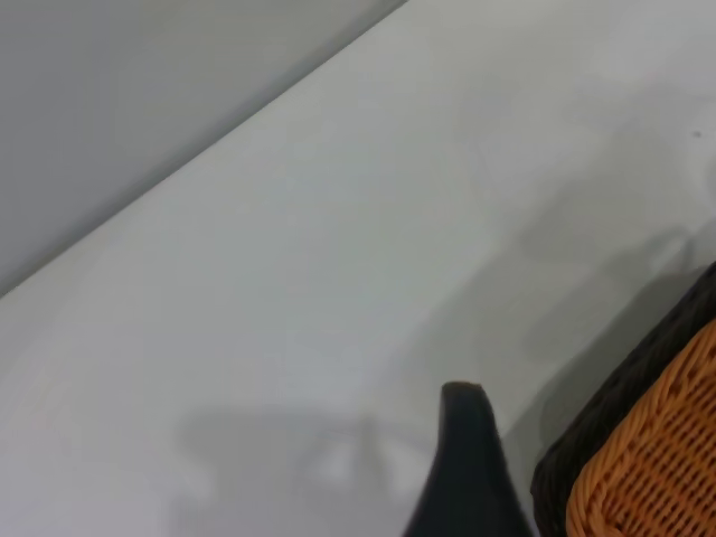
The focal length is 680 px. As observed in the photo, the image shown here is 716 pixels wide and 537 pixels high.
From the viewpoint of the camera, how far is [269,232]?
0.494 metres

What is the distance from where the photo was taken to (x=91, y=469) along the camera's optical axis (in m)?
0.447

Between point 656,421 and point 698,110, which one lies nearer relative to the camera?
point 656,421

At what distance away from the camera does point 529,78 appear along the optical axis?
0.537 m

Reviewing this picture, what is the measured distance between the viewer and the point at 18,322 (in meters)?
0.472

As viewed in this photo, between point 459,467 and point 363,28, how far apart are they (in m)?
0.529

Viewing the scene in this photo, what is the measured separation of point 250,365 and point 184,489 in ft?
0.293

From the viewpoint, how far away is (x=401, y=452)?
0.468 m

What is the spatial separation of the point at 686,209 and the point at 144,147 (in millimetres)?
406

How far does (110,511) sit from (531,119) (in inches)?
15.99

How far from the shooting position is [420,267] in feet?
1.614

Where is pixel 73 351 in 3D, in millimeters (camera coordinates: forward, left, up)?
(467, 197, -51)

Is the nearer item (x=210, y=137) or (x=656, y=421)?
(x=656, y=421)

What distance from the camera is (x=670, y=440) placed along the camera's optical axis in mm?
403

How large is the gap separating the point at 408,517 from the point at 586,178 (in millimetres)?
278

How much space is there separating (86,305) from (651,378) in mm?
369

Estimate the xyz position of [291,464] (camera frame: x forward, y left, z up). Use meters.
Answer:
(0.461, 0.050, -0.126)

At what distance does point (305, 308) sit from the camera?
0.480 meters

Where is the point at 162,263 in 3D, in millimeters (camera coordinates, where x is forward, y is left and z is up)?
(486, 143, 9)

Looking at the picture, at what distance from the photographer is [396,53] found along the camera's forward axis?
537 millimetres
